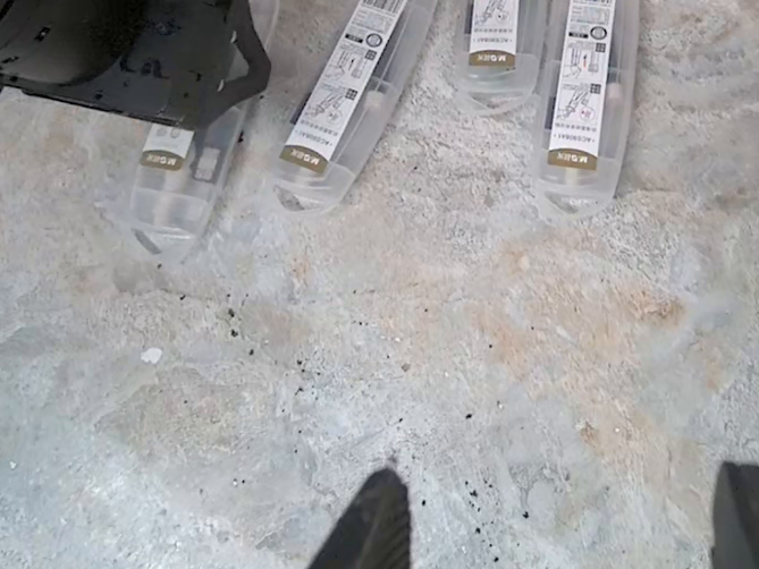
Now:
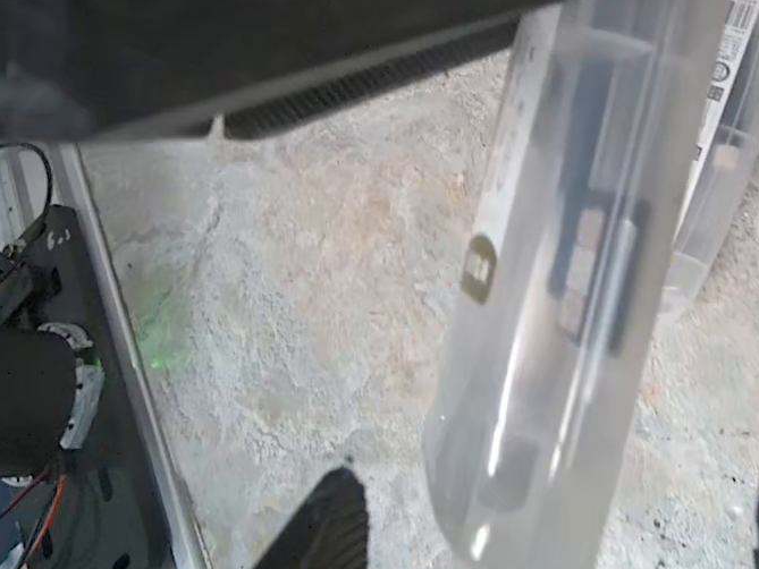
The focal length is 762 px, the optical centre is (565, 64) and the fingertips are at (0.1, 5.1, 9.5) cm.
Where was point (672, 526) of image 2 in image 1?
[310, 362]
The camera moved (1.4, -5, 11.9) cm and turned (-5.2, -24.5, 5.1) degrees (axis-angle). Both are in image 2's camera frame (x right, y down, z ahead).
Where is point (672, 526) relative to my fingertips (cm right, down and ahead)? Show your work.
Same point in image 1: (310, 362)
Lens distortion: small
Without the rotation = (310, 362) rotated by (5.2, 24.5, -5.1) degrees = (670, 280)
Shift in y = 280 − 526 = -246 px
Pixels from centre = 280 − 64 = 216 px
Depth = (focal length × move down − pixels from centre × move ahead) / shift = (762 × (-5) − 216 × 11.9) / (-246) = (-3810 − 2570.4) / (-246) = -6380.4 / (-246) = 25.9 cm
Right of the camera ≈ 3.7 cm
Down from the camera ≈ 14.6 cm
Offset = (right, down, depth) − fingertips = (3.7, 14.6, 25.9) − (0.1, 5.1, 9.5) = (3.6, 9.5, 16.4) cm
If I closed now, would that point be between the fingertips? no
